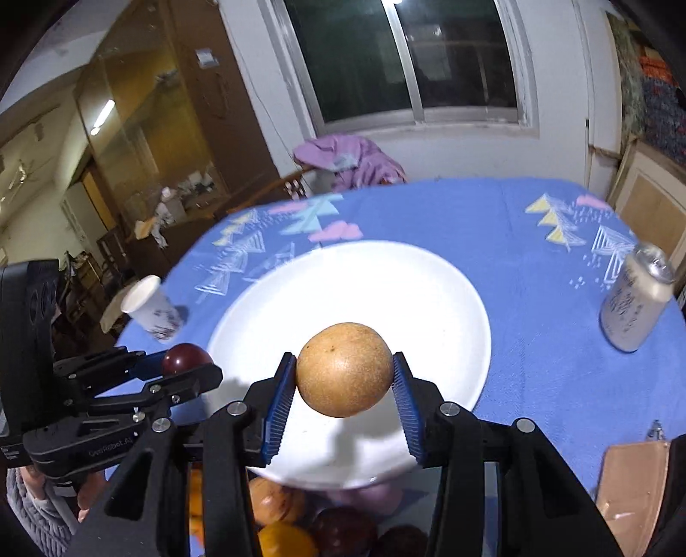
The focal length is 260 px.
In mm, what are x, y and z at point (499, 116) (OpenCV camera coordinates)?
(748, -852, 899)

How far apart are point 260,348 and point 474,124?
4.228 ft

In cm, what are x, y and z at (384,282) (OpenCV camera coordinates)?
(4.2, -1.1, 28.0)

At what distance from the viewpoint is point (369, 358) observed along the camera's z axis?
4.12 inches

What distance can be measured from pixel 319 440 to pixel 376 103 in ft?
4.694

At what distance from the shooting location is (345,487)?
0.126m

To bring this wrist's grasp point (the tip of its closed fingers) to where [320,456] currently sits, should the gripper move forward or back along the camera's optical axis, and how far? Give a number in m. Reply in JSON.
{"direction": "forward", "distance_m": 0.039}

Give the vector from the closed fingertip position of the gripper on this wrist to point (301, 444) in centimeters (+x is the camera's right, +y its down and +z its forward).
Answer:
(-3.5, 8.1, 5.0)

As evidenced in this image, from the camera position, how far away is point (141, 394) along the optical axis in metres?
0.102

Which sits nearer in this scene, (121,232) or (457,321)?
(457,321)

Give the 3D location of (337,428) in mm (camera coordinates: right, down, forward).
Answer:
(-6, 105, 184)

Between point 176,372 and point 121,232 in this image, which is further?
point 121,232

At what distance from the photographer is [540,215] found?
0.306 meters

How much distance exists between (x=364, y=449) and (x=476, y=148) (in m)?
1.265

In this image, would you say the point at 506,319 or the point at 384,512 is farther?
the point at 506,319

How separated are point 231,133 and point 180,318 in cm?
107.3

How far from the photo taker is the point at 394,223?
1.253 feet

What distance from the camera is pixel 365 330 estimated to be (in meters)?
0.115

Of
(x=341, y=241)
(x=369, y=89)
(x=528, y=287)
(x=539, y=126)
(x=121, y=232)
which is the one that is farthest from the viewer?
(x=121, y=232)

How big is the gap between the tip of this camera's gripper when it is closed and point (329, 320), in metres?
0.143

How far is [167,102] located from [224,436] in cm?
144.2

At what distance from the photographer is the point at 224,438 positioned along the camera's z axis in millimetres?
61

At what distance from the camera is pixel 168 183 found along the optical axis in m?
1.351

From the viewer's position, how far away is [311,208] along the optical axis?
49.6 cm

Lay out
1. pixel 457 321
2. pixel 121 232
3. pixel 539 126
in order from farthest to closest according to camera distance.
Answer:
pixel 121 232 > pixel 539 126 > pixel 457 321

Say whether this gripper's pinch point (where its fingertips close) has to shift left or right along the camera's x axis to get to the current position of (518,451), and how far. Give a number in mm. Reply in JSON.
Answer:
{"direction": "right", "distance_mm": 48}

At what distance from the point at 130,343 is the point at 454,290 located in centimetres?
49.1
